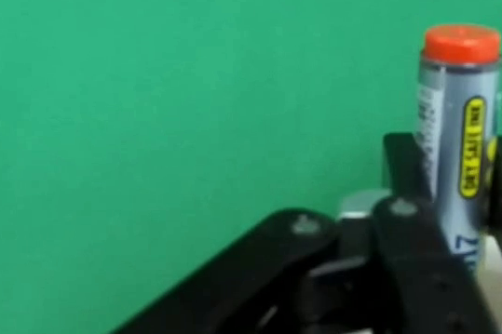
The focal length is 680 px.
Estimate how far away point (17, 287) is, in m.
0.273
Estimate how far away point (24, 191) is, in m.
0.287
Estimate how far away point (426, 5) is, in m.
0.309
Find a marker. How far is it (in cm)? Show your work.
Pixel: (460, 55)
Edge pixels: (419, 145), (494, 148)
Apparent size = sqrt((494 - 419)^2 + (148 - 145)^2) = 75 px
True size: about 1.7 cm
Distance from the camera = focal length * true size / apparent size = 680 * 1.7 / 75 = 15.4 cm
